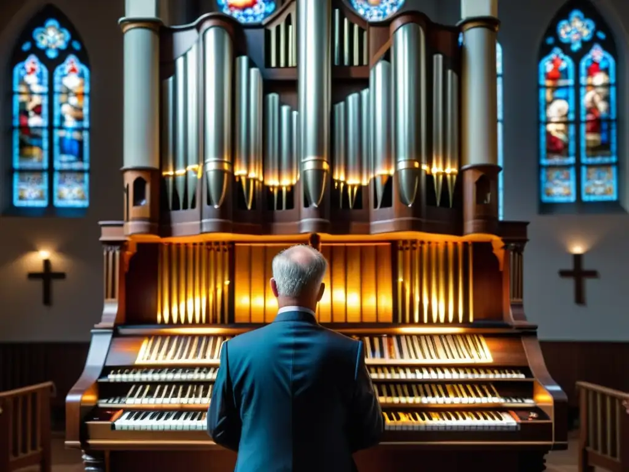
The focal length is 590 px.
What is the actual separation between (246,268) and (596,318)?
5.99 meters

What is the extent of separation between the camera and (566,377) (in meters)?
8.46

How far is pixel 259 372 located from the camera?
2.27 m

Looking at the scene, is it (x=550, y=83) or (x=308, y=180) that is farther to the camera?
(x=550, y=83)

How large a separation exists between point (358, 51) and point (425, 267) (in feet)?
6.14

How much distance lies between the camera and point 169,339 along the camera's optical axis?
15.8 feet

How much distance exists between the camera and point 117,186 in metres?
8.71

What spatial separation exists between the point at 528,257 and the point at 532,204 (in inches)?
31.2

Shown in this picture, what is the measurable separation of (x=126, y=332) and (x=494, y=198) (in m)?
3.12

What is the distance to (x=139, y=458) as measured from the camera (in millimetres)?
4754

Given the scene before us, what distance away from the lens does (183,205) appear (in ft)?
15.4

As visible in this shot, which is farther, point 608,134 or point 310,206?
point 608,134

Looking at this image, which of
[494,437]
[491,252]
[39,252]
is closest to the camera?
[494,437]

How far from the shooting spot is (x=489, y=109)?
4.64m

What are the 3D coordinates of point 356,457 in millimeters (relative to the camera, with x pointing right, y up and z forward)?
(334, -1755, 4645)

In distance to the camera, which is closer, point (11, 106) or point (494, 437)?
point (494, 437)

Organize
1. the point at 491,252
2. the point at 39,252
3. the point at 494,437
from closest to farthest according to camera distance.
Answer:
1. the point at 494,437
2. the point at 491,252
3. the point at 39,252

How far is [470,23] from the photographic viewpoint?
471cm

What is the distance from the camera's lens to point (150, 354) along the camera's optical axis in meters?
4.64

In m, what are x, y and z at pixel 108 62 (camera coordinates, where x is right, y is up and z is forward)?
(-3.10, 2.61, 8.82)

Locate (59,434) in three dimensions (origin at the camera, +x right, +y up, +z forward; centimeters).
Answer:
(-340, -265, 782)

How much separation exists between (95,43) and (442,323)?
6941mm

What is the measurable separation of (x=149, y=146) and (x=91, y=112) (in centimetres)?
481
